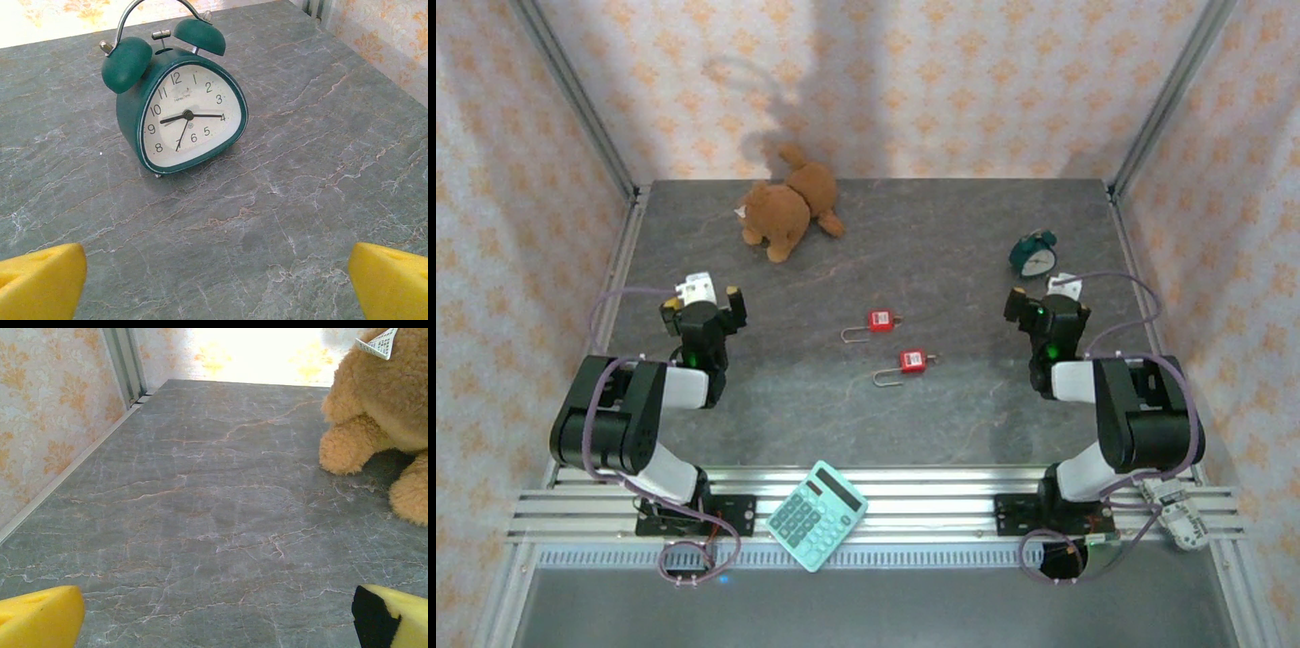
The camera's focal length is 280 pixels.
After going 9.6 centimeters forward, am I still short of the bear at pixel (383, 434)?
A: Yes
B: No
A
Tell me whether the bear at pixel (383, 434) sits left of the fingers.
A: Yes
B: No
B
